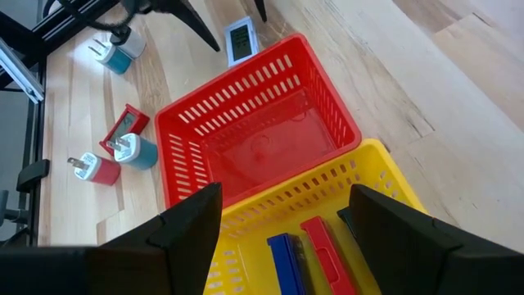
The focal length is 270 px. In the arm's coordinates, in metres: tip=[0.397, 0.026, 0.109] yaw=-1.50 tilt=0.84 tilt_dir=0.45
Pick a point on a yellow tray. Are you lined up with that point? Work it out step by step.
Yellow tray: pixel (385, 175)
Going straight down, the gripper lands at: (326, 222)
Error right in the picture ~ 0.041 m
Error up in the picture ~ 0.026 m
Picture right, in the arm's axes = (cos(yaw), sin(yaw)) = (cos(-1.50), sin(-1.50)) = (0.071, -0.997)
Picture up, in the arm's axes = (-sin(yaw), cos(yaw)) = (0.997, 0.071)
Move = error right * picture right + error up * picture up = 0.041 * (0.071, -0.997) + 0.026 * (0.997, 0.071) = (0.029, -0.039) m
Target = tip + move = (0.397, 0.026) + (0.029, -0.039) = (0.426, -0.013) m
Length of the move = sqrt(0.029**2 + (-0.039)**2) = 0.049 m
Lined up (within 0.02 m)? 0.049 >= 0.02, so no
